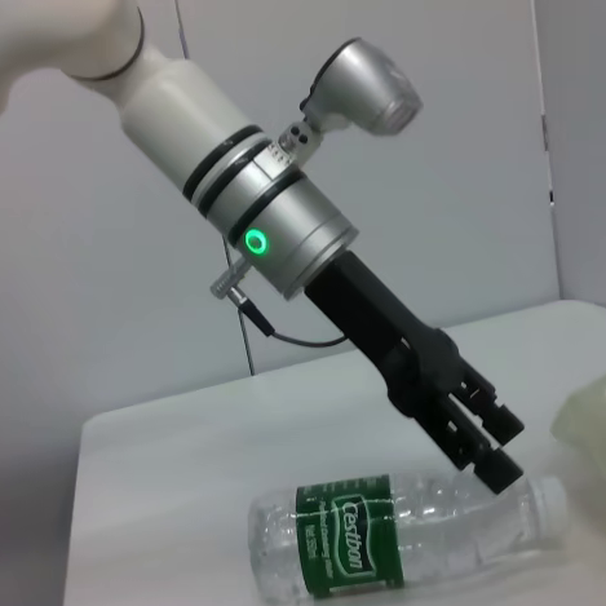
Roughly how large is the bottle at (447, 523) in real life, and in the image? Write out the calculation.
Real span ~ 18.2 cm
Endpoints: (249, 550), (567, 508)
Span in pixels = sqrt((567 - 249)**2 + (550 - 508)**2) = 321 px
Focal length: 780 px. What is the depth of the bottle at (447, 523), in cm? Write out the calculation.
Depth = focal length * real span / span in pixels = 780 * 18.2 / 321 = 44.2 cm
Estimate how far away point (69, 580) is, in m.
0.509
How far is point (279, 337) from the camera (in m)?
0.891
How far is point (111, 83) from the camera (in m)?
0.420
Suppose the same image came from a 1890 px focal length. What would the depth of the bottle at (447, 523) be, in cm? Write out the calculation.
Depth = focal length * real span / span in pixels = 1890 * 18.2 / 321 = 107.2 cm
